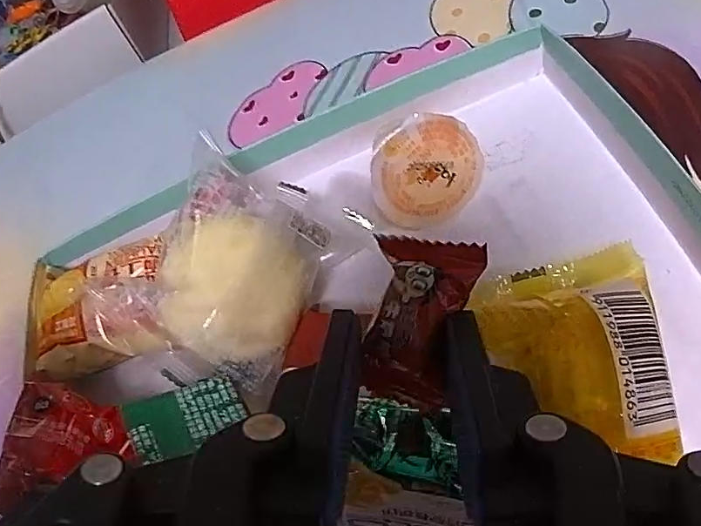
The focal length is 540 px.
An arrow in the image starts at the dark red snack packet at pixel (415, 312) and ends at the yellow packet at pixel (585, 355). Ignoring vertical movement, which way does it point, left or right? Right.
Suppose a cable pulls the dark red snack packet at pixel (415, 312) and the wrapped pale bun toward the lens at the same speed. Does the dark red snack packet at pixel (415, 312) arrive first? Yes.
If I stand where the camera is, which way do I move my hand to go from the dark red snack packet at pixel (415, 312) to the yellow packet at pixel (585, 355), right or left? Right.
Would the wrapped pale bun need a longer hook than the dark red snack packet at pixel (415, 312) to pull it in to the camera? Yes.
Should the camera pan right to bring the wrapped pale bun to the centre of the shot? No.
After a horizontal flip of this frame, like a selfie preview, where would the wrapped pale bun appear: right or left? Right.
